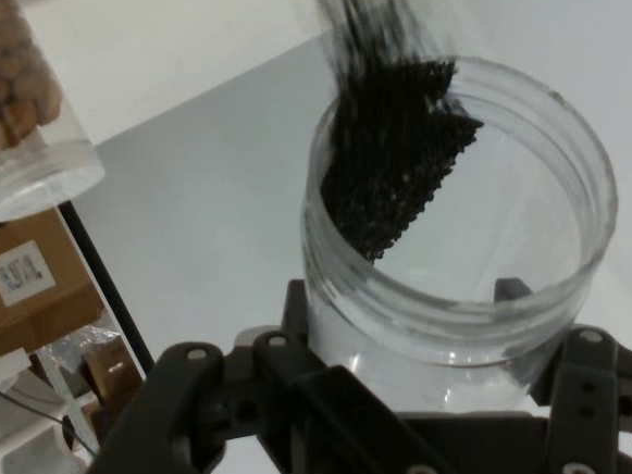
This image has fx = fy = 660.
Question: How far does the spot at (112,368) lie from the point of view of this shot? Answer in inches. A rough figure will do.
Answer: 68 inches

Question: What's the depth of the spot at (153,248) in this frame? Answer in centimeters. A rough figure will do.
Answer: 105 centimeters

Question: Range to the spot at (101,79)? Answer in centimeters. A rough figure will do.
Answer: 57 centimeters

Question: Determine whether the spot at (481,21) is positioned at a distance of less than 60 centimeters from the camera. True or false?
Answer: false

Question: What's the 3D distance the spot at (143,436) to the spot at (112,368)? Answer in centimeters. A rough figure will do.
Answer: 171 centimeters

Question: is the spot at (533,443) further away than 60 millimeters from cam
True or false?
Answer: true

